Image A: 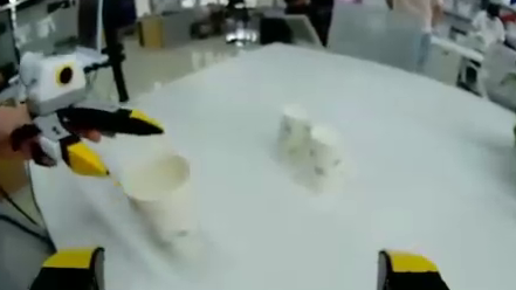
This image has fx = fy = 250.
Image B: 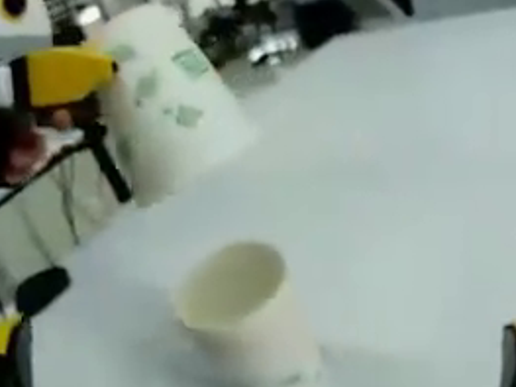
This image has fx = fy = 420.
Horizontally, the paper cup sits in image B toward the left.
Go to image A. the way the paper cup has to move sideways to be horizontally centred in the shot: right.
